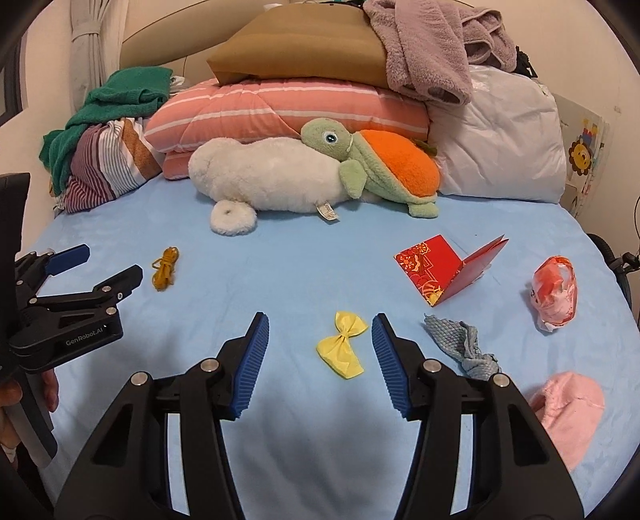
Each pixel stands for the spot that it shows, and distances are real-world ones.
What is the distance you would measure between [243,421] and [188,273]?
8.00 inches

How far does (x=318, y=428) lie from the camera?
0.17 m

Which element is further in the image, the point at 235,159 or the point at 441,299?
the point at 235,159

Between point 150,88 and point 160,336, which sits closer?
point 160,336

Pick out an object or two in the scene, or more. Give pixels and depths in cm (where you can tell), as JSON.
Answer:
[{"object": "crumpled red-and-clear wrapper", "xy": [555, 292]}, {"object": "red folded envelope", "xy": [444, 268], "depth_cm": 28.9}, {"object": "green-and-orange turtle plush", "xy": [380, 168], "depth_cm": 34.5}, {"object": "grey-blue mesh scrap", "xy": [464, 347]}, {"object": "pink cloth", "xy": [568, 412]}, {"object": "white plush", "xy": [264, 180], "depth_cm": 33.2}]

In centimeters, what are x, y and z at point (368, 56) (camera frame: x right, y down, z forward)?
(8.6, -35.4, 32.0)

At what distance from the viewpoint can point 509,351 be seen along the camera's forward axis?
203mm

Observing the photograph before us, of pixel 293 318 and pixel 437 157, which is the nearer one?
pixel 293 318

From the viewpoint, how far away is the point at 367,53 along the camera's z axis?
31.7 cm

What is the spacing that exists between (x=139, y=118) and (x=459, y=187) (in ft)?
2.70

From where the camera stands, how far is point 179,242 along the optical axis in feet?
1.12

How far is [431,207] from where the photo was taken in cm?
37.0

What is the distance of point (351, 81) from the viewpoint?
38.5cm

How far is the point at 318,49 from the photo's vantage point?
32.8cm

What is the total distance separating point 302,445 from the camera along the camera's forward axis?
158 mm

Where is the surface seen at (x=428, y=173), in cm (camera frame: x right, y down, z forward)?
(17.4, -13.5, 35.3)

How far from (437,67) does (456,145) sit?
152mm

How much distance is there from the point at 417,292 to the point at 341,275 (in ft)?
0.30
